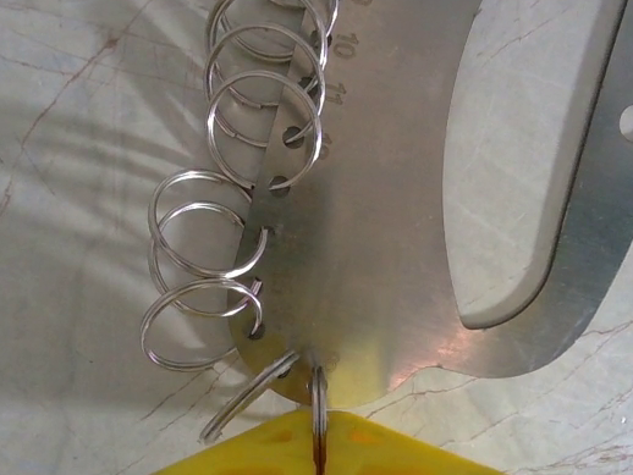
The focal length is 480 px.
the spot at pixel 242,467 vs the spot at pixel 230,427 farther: the spot at pixel 230,427
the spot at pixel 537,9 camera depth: 10 cm
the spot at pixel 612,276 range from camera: 11 cm
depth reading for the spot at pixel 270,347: 10 cm
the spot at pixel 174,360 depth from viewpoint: 10 cm
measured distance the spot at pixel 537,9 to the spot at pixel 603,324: 7 cm
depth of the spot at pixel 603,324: 11 cm
